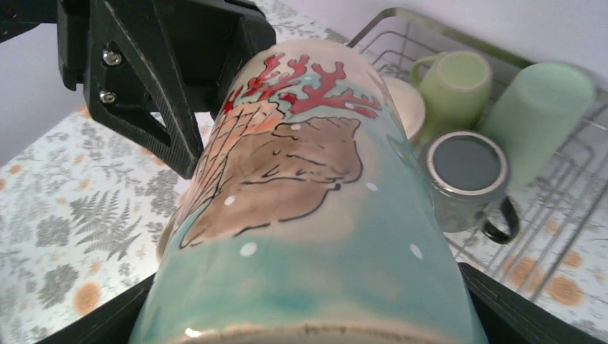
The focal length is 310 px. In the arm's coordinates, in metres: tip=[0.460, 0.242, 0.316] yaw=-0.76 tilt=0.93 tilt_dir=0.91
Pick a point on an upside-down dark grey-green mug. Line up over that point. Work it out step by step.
Upside-down dark grey-green mug: at (464, 172)
Where the gripper would land: (311, 284)
Offset right in the picture ≈ 0.121 m
Offset up in the picture ≈ 0.126 m
Picture right, in the arm's axes = (cos(yaw), sin(yaw)) = (cos(-0.76), sin(-0.76)) = (0.725, -0.689)
Picture up, in the arm's axes = (-sin(yaw), cos(yaw)) = (0.689, 0.725)
Move = offset right × picture right + offset up × picture up = 0.121 × (0.725, -0.689) + 0.126 × (0.689, 0.725) = (0.175, 0.008) m
Target = tip + move = (0.460, 0.242) + (0.175, 0.008) = (0.635, 0.250) m
Distance to move = √(0.175² + 0.008²) = 0.175 m
Lined up before the move (within 0.02 m)? 0.175 ≥ 0.02, so no
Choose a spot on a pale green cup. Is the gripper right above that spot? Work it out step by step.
Pale green cup: at (538, 115)
Where the gripper would land: (311, 284)
Offset right in the picture ≈ 0.181 m
Offset up in the picture ≈ 0.161 m
Picture right, in the arm's axes = (cos(yaw), sin(yaw)) = (cos(-0.76), sin(-0.76)) = (0.725, -0.689)
Picture up, in the arm's axes = (-sin(yaw), cos(yaw)) = (0.689, 0.725)
Move = offset right × picture right + offset up × picture up = 0.181 × (0.725, -0.689) + 0.161 × (0.689, 0.725) = (0.242, -0.008) m
Target = tip + move = (0.460, 0.242) + (0.242, -0.008) = (0.702, 0.234) m
Distance to move = √(0.242² + (-0.008)²) = 0.242 m
Lined up (within 0.02 m)? 0.242 ≥ 0.02, so no
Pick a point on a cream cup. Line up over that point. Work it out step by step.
Cream cup: at (407, 107)
Where the gripper would land: (311, 284)
Offset right in the picture ≈ 0.080 m
Offset up in the picture ≈ 0.208 m
Picture right, in the arm's axes = (cos(yaw), sin(yaw)) = (cos(-0.76), sin(-0.76)) = (0.725, -0.689)
Picture up, in the arm's axes = (-sin(yaw), cos(yaw)) = (0.689, 0.725)
Move = offset right × picture right + offset up × picture up = 0.080 × (0.725, -0.689) + 0.208 × (0.689, 0.725) = (0.201, 0.096) m
Target = tip + move = (0.460, 0.242) + (0.201, 0.096) = (0.661, 0.338) m
Distance to move = √(0.201² + 0.096²) = 0.223 m
Lined up before the move (within 0.02 m)? 0.223 ≥ 0.02, so no
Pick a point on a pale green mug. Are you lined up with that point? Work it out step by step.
Pale green mug: at (453, 84)
Where the gripper would land: (311, 284)
Offset right in the picture ≈ 0.126 m
Offset up in the picture ≈ 0.220 m
Picture right, in the arm's axes = (cos(yaw), sin(yaw)) = (cos(-0.76), sin(-0.76)) = (0.725, -0.689)
Picture up, in the arm's axes = (-sin(yaw), cos(yaw)) = (0.689, 0.725)
Move = offset right × picture right + offset up × picture up = 0.126 × (0.725, -0.689) + 0.220 × (0.689, 0.725) = (0.243, 0.073) m
Target = tip + move = (0.460, 0.242) + (0.243, 0.073) = (0.703, 0.315) m
Distance to move = √(0.243² + 0.073²) = 0.254 m
Lined up (within 0.02 m)? 0.254 ≥ 0.02, so no
